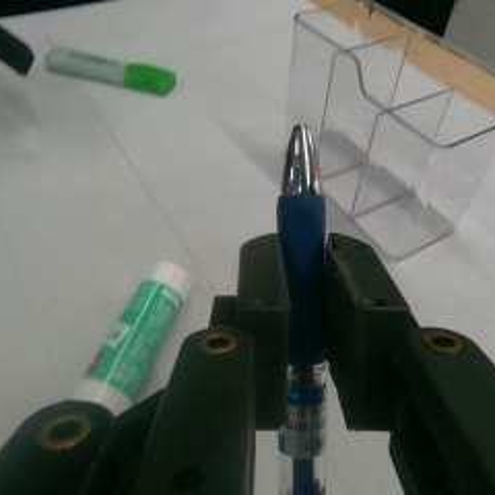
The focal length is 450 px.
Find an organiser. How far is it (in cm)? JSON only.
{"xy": [405, 108], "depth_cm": 24.7}
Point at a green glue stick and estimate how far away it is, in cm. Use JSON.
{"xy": [110, 384], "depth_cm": 19.0}
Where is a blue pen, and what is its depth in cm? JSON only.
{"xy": [302, 201], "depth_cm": 9.1}
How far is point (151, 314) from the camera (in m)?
0.214
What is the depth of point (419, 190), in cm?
23.3
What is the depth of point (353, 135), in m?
0.259
